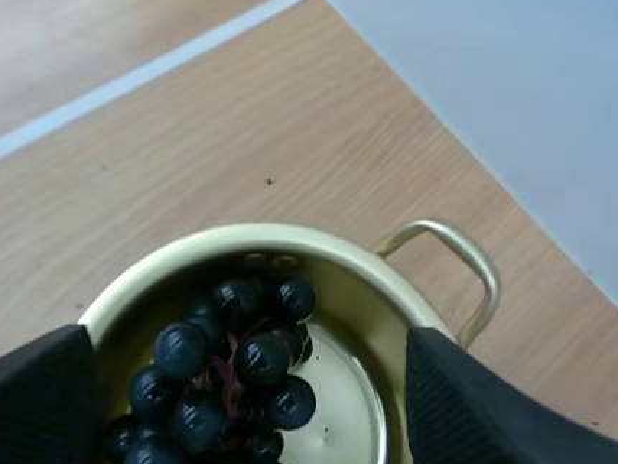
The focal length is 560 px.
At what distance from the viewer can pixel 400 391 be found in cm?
27.1

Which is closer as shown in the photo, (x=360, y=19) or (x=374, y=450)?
(x=374, y=450)

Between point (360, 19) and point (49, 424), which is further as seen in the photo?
point (360, 19)

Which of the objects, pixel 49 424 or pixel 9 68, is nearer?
pixel 49 424

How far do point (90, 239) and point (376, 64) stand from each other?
0.686 ft

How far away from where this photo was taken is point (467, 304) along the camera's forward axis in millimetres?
312

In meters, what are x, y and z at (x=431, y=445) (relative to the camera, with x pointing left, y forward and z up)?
(-0.021, 0.099, -0.037)

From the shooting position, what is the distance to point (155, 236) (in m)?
0.30

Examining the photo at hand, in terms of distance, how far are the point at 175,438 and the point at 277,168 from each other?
16.9 cm

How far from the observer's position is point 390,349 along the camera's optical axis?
26.2 centimetres

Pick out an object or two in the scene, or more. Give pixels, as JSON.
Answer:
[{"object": "looped metal handle", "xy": [462, 266]}]

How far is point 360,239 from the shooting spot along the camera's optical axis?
319 mm

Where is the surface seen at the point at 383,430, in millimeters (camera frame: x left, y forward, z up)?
(-36, 275, -95)

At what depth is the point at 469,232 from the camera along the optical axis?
1.077 feet

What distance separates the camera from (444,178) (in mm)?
340

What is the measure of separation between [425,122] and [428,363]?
0.903ft

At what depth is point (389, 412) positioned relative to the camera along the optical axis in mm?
276

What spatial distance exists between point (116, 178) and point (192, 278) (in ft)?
0.36
